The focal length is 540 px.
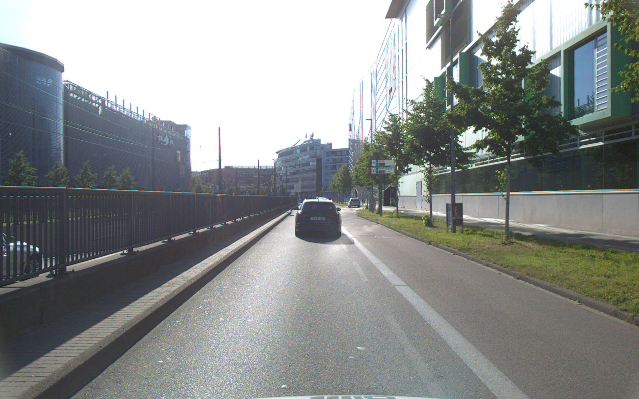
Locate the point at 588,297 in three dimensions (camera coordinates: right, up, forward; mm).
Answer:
(3964, -1455, 8088)

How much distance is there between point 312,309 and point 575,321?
136 inches

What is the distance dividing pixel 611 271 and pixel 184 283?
25.7ft

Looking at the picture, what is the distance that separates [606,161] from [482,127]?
13.7m

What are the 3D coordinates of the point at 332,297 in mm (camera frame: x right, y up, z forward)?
(129, -1512, 8425)

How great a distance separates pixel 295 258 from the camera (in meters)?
13.6

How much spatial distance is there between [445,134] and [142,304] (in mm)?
21148

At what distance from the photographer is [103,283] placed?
7.18m

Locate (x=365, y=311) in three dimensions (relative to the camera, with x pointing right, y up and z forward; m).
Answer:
(0.57, -1.51, 7.39)

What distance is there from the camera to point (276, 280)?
10.1 meters

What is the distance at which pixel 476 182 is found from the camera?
4766 cm

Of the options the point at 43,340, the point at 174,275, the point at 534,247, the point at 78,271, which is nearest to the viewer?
the point at 43,340

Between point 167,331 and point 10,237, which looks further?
point 167,331

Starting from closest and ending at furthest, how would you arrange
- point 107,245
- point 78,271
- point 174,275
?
point 78,271
point 107,245
point 174,275

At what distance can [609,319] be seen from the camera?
7026 millimetres

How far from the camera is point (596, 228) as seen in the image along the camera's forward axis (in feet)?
67.9

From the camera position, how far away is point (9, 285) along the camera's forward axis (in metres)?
5.21

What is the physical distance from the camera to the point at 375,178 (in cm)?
4620

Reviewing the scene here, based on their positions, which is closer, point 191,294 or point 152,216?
point 191,294

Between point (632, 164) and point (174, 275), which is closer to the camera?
point (174, 275)

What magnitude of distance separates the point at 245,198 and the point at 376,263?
42.0 feet

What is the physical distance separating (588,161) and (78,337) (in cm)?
2699

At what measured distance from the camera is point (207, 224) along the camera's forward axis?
15.4 meters
